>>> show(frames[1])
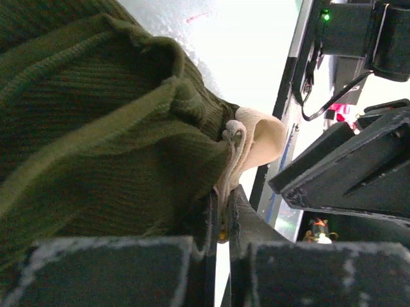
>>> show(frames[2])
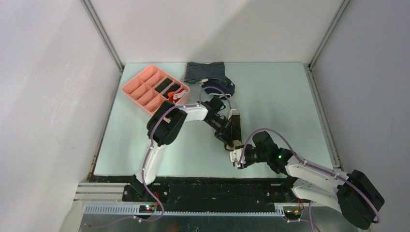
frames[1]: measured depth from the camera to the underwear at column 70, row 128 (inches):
3.5
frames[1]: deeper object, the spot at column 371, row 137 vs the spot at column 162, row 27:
spot at column 371, row 137
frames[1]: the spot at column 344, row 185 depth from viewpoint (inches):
6.1
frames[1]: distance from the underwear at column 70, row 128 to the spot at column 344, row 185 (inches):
5.6
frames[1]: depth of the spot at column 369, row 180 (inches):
5.9
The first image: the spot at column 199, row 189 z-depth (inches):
4.6
